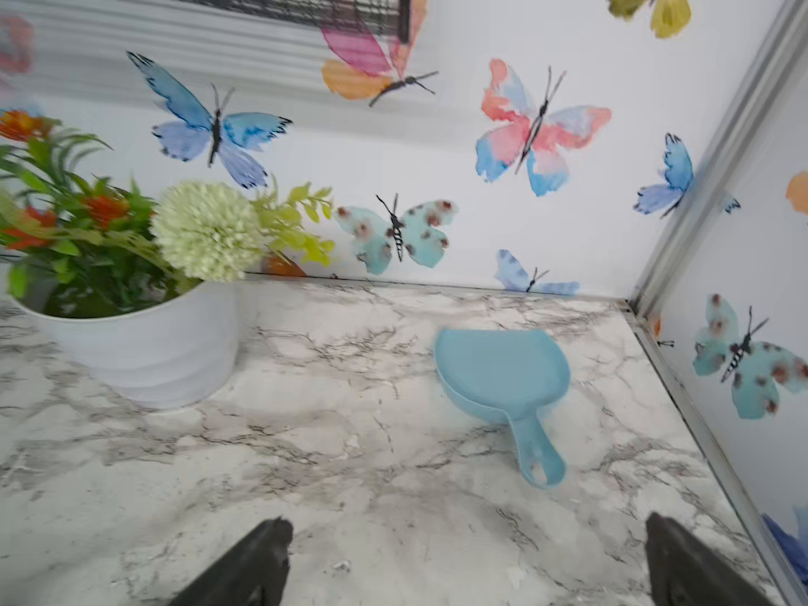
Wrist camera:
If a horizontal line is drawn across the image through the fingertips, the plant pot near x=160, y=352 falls above it.
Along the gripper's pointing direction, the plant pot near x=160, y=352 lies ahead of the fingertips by 0.170 meters.
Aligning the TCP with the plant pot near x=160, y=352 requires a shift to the left.
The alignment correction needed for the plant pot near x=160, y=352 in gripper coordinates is 0.217 meters left and 0.046 meters down.
